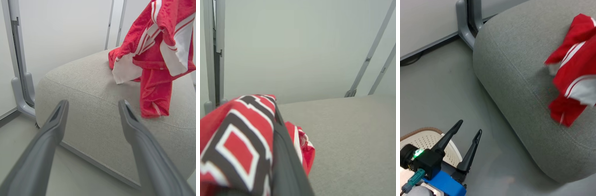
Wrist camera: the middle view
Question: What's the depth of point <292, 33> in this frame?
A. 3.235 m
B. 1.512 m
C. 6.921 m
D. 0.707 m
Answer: D

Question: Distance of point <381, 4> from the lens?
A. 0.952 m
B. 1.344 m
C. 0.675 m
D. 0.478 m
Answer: A

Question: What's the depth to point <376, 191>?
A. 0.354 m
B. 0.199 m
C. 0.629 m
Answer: A

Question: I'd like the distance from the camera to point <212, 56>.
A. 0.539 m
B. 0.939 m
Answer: A

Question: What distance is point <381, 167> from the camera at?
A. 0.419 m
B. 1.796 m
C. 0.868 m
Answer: A

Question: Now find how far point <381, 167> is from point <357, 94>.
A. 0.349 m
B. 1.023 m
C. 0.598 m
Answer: B

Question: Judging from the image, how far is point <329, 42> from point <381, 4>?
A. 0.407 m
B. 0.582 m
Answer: A

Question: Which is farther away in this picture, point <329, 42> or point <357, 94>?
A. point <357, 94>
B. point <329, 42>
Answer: A

